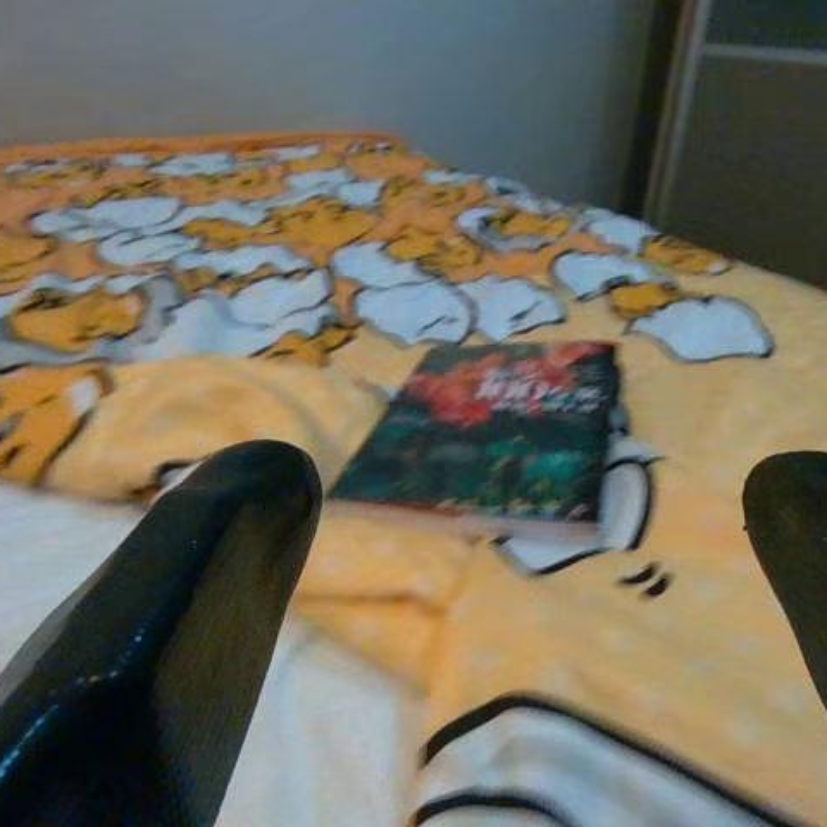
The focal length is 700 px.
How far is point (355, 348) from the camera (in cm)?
53.7
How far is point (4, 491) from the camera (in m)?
0.383
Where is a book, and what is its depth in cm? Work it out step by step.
Location: (498, 428)
Edges: (382, 414), (612, 434)
Span in the image = √((612 − 382)² + (434 − 414)²) = 231 px
Actual span ≈ 14.0 cm
Depth = focal length × actual span / span in the image = 700 × 14.0 / 231 = 42.4 cm
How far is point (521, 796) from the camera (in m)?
0.227
